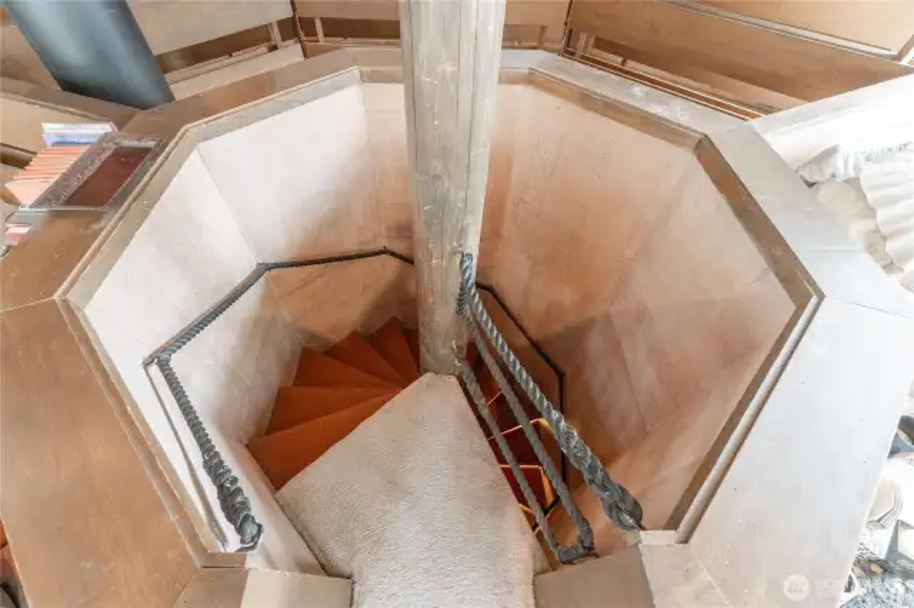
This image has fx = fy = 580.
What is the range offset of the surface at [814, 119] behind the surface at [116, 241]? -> Approximately 0.34 m.
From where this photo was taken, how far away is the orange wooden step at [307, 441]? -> Approximately 2.31 m.
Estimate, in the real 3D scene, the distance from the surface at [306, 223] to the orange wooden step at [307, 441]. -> Approximately 0.88 m.
